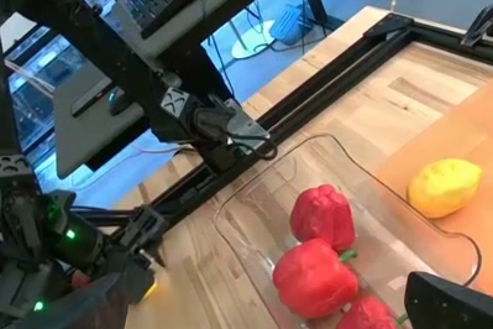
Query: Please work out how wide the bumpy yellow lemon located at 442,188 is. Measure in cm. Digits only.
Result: 5.6
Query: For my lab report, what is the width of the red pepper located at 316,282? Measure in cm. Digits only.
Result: 7.4
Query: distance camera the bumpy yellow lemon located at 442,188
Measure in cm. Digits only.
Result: 41.2
